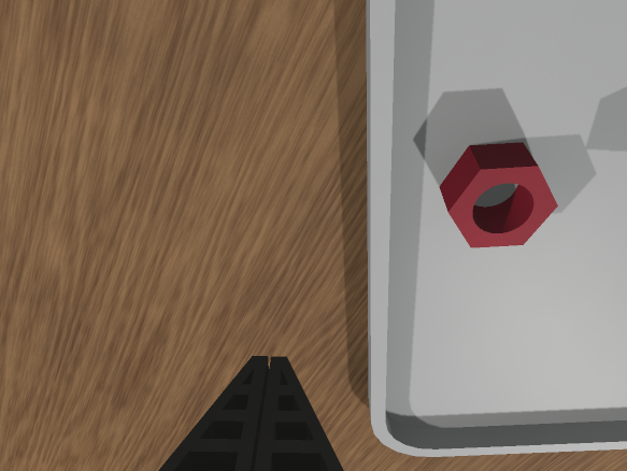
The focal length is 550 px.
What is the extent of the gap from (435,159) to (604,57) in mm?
61

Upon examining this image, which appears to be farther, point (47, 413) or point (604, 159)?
point (47, 413)

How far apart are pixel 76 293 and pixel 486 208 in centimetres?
17.1

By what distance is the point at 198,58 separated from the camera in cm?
17.7

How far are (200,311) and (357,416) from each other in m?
0.10

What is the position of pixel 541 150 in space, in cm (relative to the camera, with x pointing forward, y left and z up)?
(19.3, -8.0, 3.0)

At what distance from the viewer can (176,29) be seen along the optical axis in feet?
0.56

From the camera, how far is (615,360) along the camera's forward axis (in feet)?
0.85

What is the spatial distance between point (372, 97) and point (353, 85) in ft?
0.05

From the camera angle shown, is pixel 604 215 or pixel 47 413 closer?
pixel 604 215

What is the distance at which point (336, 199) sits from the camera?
20.9 cm

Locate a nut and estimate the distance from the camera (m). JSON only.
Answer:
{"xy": [503, 215], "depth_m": 0.200}

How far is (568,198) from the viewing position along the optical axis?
0.20 metres

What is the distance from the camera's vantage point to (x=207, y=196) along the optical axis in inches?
8.18

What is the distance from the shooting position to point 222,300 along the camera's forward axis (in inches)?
9.41

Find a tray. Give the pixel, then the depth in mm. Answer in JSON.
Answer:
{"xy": [584, 274], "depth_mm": 227}

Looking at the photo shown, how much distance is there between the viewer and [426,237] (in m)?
0.21

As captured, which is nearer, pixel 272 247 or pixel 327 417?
pixel 272 247

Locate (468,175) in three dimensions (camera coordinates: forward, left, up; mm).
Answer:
(184, -51, 20)
